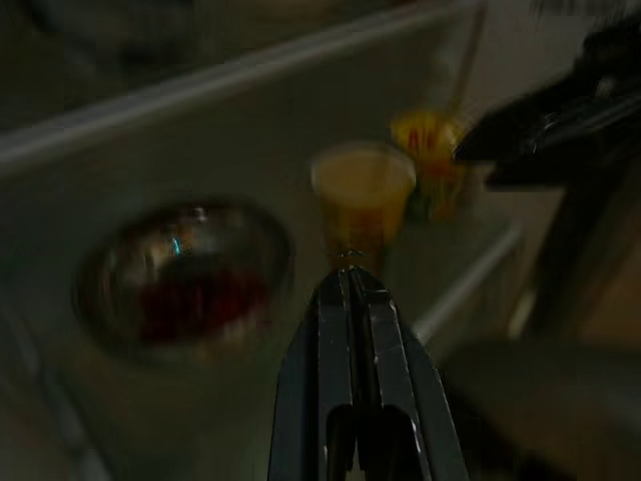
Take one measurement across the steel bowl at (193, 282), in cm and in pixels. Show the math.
Real size ≈ 16.8 cm
Endpoints: (75, 298), (292, 269)
Size in pixels = √((292 - 75)² + (298 - 269)²) = 219 px
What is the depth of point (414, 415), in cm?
6.4
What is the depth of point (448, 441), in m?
0.062
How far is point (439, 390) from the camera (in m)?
0.068
